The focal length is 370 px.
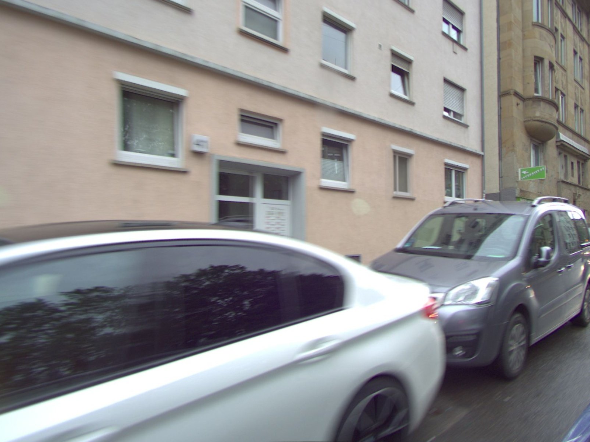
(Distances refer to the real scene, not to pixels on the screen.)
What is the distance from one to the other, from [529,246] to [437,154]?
8.16 m

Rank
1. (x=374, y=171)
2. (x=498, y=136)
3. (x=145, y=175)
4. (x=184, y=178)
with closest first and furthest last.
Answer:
(x=145, y=175), (x=184, y=178), (x=374, y=171), (x=498, y=136)

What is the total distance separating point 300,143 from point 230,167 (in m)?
1.69

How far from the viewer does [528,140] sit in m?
16.3

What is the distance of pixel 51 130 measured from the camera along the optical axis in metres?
5.23

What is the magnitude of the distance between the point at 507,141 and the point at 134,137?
15299mm

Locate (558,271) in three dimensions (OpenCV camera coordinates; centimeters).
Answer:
(305, 56, 409)

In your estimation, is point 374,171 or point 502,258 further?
point 374,171

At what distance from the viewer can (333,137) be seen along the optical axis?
8720 millimetres

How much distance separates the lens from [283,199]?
7983 mm

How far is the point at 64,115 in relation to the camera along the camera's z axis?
5350mm

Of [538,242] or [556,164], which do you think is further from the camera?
[556,164]

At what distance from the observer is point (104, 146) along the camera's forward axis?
564cm

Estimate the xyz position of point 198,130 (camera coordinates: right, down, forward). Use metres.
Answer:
(-1.70, -1.54, 6.56)

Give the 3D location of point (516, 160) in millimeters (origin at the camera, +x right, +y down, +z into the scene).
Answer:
(9537, -2498, 15276)

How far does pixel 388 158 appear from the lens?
32.4 feet

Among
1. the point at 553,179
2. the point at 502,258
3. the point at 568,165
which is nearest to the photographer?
the point at 502,258

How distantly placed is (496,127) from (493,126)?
5.5 inches

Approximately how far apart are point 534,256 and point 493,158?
46.0 ft

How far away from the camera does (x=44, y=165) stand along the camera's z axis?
5.21m

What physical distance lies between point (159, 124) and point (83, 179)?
1.63m

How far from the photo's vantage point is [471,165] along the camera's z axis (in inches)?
503

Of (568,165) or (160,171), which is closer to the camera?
(160,171)
